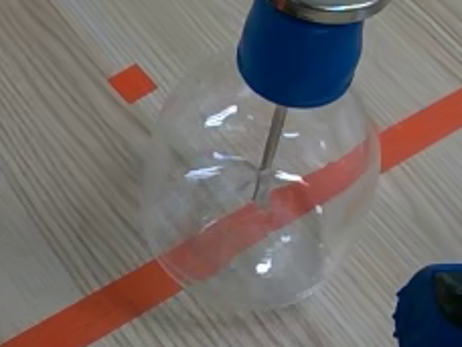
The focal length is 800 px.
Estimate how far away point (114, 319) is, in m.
0.34
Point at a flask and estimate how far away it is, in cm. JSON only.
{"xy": [262, 151], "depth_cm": 27.6}
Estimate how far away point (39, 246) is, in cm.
35.6
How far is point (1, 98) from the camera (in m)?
0.40
